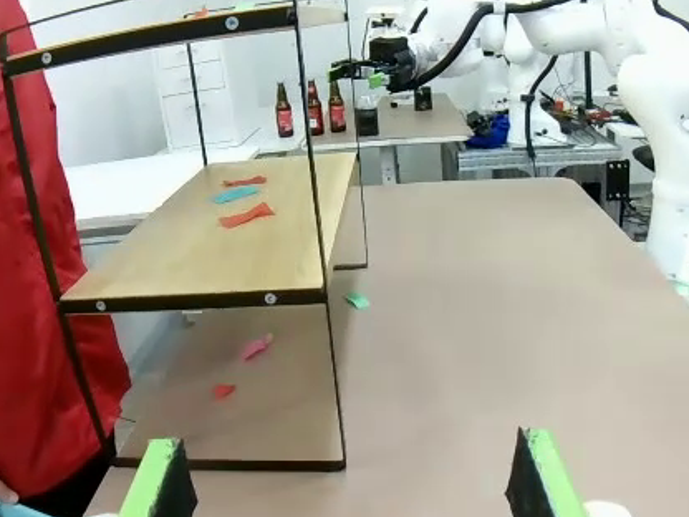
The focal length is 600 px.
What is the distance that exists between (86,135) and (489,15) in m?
1.558

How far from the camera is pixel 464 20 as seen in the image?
3.623 feet

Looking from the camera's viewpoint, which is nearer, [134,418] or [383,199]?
[134,418]

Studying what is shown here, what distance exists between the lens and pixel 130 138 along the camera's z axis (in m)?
2.337

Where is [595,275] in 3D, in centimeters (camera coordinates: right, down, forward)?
(32.4, 2.1, 73.2)

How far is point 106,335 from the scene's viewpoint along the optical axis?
742 mm

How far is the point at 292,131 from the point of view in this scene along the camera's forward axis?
219.3 cm

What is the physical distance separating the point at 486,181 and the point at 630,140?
4.100 feet

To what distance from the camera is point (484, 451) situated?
0.460 metres

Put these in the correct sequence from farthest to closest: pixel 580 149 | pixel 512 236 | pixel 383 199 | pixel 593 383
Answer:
pixel 580 149 → pixel 383 199 → pixel 512 236 → pixel 593 383

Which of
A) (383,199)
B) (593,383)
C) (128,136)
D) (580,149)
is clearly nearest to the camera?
(593,383)

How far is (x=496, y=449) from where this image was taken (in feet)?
1.516

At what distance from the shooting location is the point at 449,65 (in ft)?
3.698

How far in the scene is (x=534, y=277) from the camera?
2.454 ft

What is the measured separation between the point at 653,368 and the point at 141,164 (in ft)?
4.977

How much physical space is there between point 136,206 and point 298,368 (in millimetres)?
803

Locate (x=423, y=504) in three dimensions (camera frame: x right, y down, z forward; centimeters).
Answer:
(5.8, 18.0, 41.4)

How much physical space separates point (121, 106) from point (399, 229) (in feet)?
5.706

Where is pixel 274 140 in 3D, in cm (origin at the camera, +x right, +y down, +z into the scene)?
(-25.6, -43.4, 216.5)

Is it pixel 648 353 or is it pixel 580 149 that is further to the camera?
pixel 580 149

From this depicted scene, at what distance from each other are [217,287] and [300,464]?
162 mm

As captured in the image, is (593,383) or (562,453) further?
(593,383)

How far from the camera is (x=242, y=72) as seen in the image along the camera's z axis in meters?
2.162
